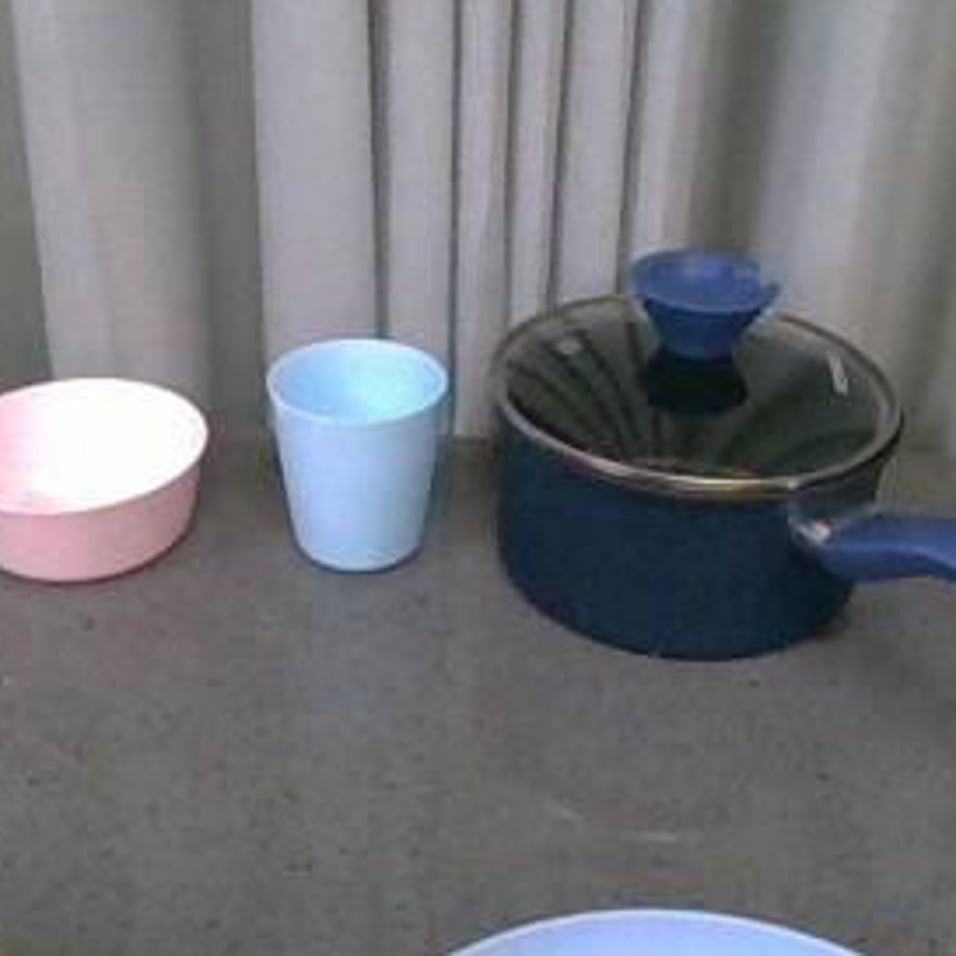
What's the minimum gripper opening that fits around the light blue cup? 6 cm.
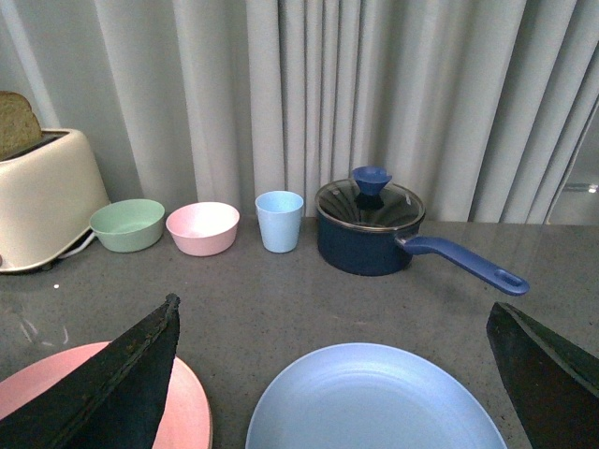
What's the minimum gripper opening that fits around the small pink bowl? 11 cm.
